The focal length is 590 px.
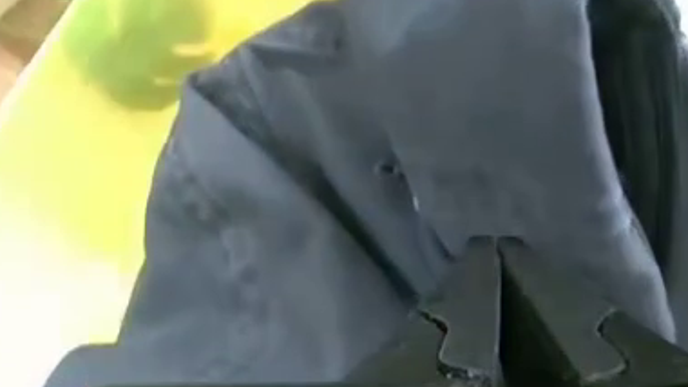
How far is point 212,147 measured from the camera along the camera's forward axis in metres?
0.171

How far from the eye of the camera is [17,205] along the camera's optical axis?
0.192 metres

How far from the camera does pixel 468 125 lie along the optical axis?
117 millimetres

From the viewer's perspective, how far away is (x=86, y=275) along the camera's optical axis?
0.235m

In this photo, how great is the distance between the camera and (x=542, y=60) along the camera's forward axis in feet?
0.344

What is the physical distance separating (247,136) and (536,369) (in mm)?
115

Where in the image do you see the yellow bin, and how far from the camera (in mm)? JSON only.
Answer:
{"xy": [147, 31], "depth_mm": 188}

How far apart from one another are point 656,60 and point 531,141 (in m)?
0.039

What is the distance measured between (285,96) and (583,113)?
3.47 inches

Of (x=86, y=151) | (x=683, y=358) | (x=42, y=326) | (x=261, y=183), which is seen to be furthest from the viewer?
(x=42, y=326)

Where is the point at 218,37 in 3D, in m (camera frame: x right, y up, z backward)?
(-0.042, 0.054, -0.210)

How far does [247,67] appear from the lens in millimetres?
174

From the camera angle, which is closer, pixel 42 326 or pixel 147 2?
pixel 147 2

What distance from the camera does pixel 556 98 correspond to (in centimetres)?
10.4

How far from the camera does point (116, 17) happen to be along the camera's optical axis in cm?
17.7

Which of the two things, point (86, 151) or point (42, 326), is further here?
point (42, 326)

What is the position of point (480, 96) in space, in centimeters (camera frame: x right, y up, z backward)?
(2.7, 1.9, -11.4)
